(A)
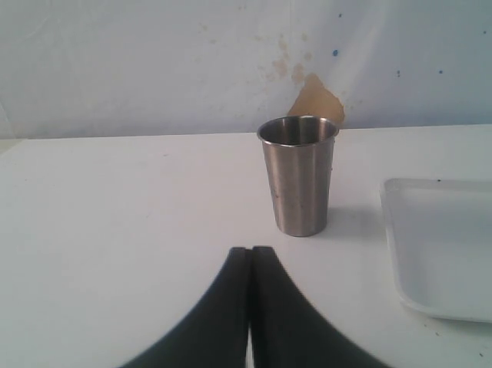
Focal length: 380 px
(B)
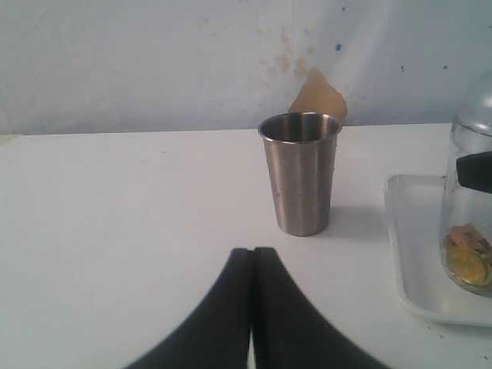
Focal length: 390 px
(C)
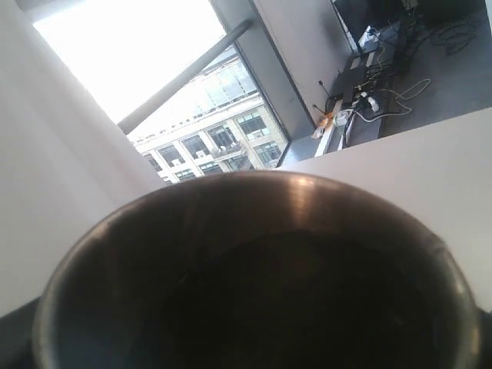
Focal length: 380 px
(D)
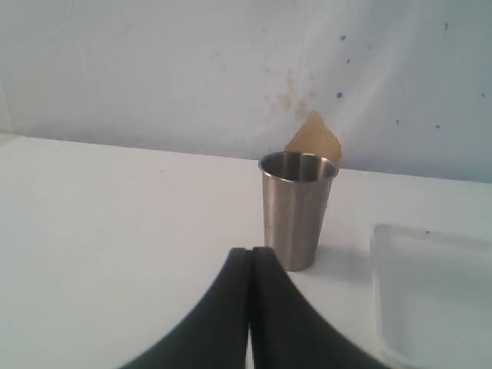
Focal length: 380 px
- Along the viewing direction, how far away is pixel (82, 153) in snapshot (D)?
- Pixel (82, 153) in snapshot (D) has a depth from the camera of 75.5 centimetres.
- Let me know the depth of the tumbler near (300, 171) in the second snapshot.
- The tumbler near (300, 171) in the second snapshot lies at roughly 37.0 centimetres from the camera.
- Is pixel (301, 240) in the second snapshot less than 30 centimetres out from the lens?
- No
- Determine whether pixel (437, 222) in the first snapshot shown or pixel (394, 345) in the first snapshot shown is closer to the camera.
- Pixel (437, 222) in the first snapshot shown and pixel (394, 345) in the first snapshot shown differ in depth, and the closer of them is pixel (394, 345) in the first snapshot shown.
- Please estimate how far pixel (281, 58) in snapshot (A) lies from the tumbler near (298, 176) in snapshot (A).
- The distance of pixel (281, 58) in snapshot (A) from the tumbler near (298, 176) in snapshot (A) is about 38.4 centimetres.
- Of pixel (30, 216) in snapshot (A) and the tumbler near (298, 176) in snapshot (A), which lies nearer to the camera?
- Of pixel (30, 216) in snapshot (A) and the tumbler near (298, 176) in snapshot (A), the shallower in depth is the tumbler near (298, 176) in snapshot (A).
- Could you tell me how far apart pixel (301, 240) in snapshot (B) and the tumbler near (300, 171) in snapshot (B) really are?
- Taking depth into account, pixel (301, 240) in snapshot (B) and the tumbler near (300, 171) in snapshot (B) are 9.4 centimetres apart.
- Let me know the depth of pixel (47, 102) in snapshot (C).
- Along the camera's viewing axis, pixel (47, 102) in snapshot (C) is 61.4 centimetres out.
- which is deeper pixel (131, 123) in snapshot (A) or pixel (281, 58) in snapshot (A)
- Looking at pixel (131, 123) in snapshot (A) and pixel (281, 58) in snapshot (A), the one further back is pixel (131, 123) in snapshot (A).
